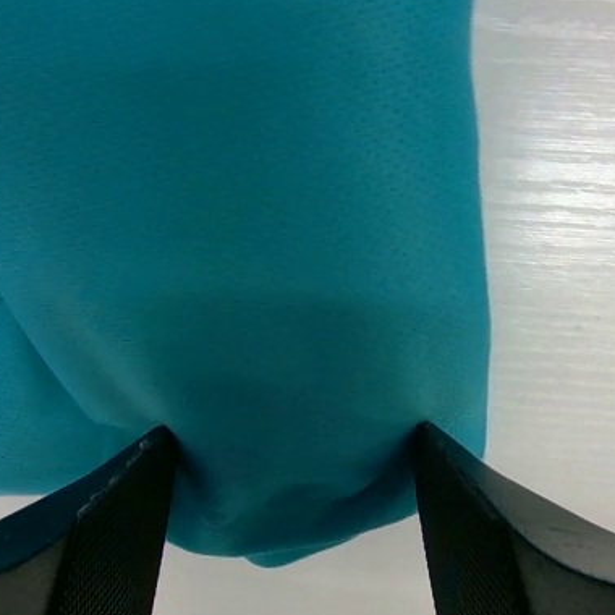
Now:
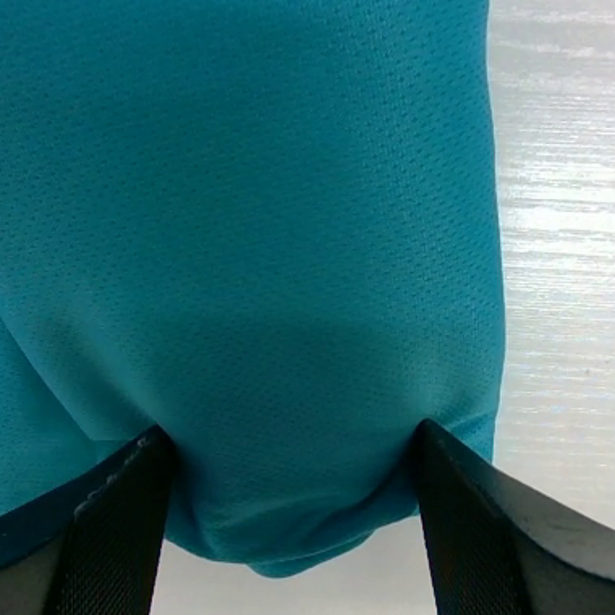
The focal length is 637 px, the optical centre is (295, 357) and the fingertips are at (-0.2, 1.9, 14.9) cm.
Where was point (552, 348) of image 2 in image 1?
[543, 303]
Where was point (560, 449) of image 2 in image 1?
[552, 405]
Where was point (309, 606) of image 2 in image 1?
[308, 581]
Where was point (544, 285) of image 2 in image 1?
[535, 238]
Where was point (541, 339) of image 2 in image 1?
[532, 293]
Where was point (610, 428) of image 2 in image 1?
[602, 384]
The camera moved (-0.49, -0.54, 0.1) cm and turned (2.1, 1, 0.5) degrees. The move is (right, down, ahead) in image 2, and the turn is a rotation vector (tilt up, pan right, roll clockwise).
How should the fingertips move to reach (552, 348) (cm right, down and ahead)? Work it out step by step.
In image 1: (543, 303)
Lens distortion: small
With the camera's turn undone = (543, 303) rotated by (-2.1, -1, -0.5) degrees = (529, 325)
Shift in x = 529 − 552 = -23 px
Pixels from centre = 529 − 295 = 234 px
Depth = (focal length × move right − pixels from centre × move ahead) ÷ shift = (637 × (-0.49) − 234 × 0.1) ÷ (-23) = (-312.13 − 23.4) ÷ (-23) = -335.53 ÷ (-23) = 14.6 cm
Right of the camera = (x − centre x) × depth ÷ focal length = (552 − 295) × 14.6 ÷ 637 = 5.9 cm
Down from the camera = (y − centre y) × depth ÷ focal length = (348 − 357) × 14.6 ÷ 637 = -0.2 cm
Offset = (right, down, depth) − fingertips = (5.9, -0.2, 14.6) − (-0.2, 1.9, 14.9) = (6.1, -2.1, -0.3) cm
Between the fingers? no
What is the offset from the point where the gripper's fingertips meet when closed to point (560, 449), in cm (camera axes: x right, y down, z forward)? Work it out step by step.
In image 1: (552, 405)
Lens distortion: small
With the camera's turn undone = (552, 405) rotated by (-2.1, -1, -0.5) degrees = (541, 426)
Shift in y = 426 − 449 = -23 px
Pixels from centre = 426 − 357 = 69 px
Depth = (focal length × move down − pixels from centre × move ahead) ÷ shift = (637 × (-0.54) − 69 × 0.1) ÷ (-23) = (-343.98 − 6.9) ÷ (-23) = -350.88 ÷ (-23) = 15.3 cm
Right of the camera = (x − centre x) × depth ÷ focal length = (560 − 295) × 15.3 ÷ 637 = 6.4 cm
Down from the camera = (y − centre y) × depth ÷ focal length = (449 − 357) × 15.3 ÷ 637 = 2.2 cm
Offset = (right, down, depth) − fingertips = (6.4, 2.2, 15.3) − (-0.2, 1.9, 14.9) = (6.6, 0.3, 0.4) cm
Between the fingers? no
